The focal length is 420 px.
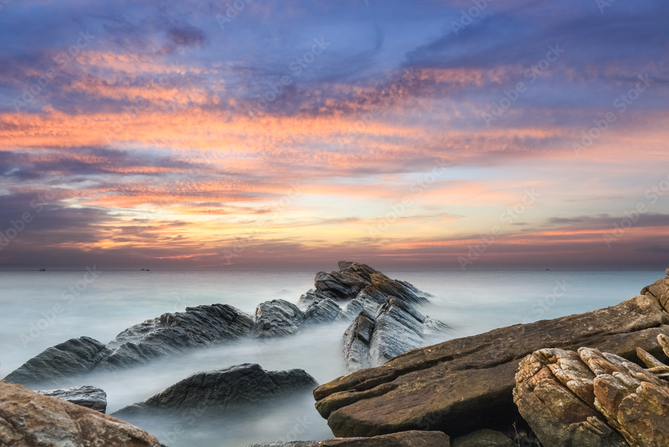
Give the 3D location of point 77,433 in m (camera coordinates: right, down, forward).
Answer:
(-3.04, 2.49, 4.90)

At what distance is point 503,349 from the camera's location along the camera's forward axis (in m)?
10.3

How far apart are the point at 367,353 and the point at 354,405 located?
307 inches

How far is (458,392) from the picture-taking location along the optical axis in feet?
29.6

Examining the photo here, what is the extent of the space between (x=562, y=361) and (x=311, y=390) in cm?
853

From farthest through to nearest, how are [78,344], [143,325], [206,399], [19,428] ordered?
[143,325] → [78,344] → [206,399] → [19,428]

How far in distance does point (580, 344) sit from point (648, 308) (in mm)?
2145

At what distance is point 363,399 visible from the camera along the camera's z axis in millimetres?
9752

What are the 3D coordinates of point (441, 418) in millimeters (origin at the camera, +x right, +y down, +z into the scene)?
(2213, 4031, 8654)

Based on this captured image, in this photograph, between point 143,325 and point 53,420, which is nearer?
point 53,420

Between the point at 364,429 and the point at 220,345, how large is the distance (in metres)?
13.9

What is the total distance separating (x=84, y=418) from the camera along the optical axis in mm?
5169

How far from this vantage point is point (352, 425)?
8999 mm

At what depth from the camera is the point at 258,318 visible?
79.3 feet

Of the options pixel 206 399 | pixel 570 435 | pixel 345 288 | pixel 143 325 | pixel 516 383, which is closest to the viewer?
pixel 570 435

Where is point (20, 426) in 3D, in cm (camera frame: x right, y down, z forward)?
(-350, 228, 462)

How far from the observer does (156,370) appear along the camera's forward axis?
17.1 meters

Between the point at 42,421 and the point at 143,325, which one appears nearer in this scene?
the point at 42,421

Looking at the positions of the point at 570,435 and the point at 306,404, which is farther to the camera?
the point at 306,404

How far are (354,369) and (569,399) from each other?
398 inches

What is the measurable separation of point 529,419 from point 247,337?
17345 millimetres

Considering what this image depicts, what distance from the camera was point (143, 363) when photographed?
57.2 feet

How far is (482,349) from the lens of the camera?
34.4 feet
